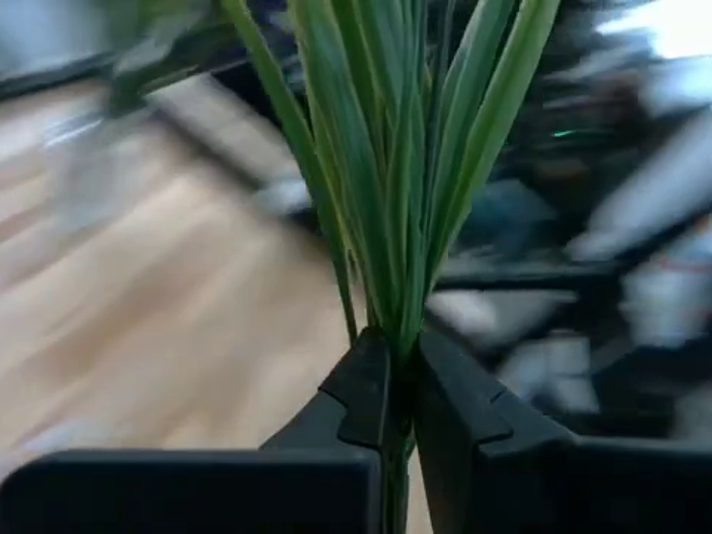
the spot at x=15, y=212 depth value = 44.8 centimetres
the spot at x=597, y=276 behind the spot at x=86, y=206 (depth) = 15.6 centimetres
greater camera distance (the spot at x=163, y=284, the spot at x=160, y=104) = the spot at x=160, y=104
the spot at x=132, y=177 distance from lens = 57.2 centimetres
